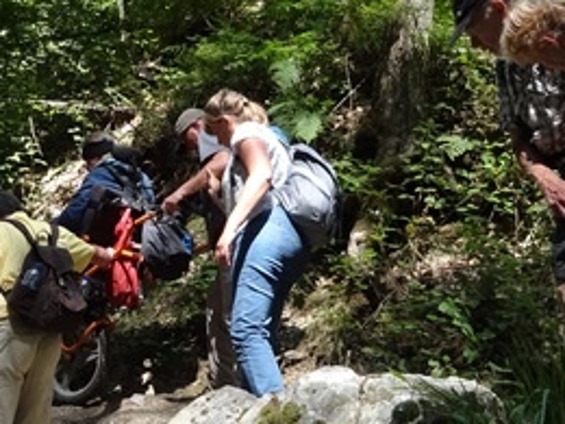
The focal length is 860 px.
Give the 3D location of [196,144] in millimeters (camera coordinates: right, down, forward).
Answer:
(-644, -496, 6294)

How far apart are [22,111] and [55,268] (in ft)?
21.0

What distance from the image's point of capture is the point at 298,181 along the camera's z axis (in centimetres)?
487

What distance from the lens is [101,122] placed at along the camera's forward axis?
36.1 ft

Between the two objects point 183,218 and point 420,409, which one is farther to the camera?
point 183,218

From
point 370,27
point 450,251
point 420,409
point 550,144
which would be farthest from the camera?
point 370,27

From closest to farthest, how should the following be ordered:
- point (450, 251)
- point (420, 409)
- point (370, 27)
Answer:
point (420, 409) < point (450, 251) < point (370, 27)

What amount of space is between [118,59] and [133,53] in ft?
0.73

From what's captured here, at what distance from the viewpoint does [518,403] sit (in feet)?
11.5

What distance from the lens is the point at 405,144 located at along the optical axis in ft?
25.3

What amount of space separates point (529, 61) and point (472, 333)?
2106 millimetres

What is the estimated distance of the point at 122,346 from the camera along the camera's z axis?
24.9 feet

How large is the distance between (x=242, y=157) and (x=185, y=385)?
9.96 ft

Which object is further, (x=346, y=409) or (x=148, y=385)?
(x=148, y=385)

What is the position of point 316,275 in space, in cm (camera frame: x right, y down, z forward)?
(28, 56, 768)

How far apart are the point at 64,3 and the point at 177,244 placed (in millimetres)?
5870

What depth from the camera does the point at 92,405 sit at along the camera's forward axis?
22.9 ft

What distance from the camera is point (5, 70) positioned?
10370mm

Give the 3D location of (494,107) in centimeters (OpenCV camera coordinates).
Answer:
(177, -88, 763)

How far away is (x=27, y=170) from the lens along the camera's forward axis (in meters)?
11.2

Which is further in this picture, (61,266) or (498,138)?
(498,138)

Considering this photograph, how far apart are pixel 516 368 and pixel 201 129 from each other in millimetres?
3175

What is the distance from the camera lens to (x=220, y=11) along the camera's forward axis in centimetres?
1082
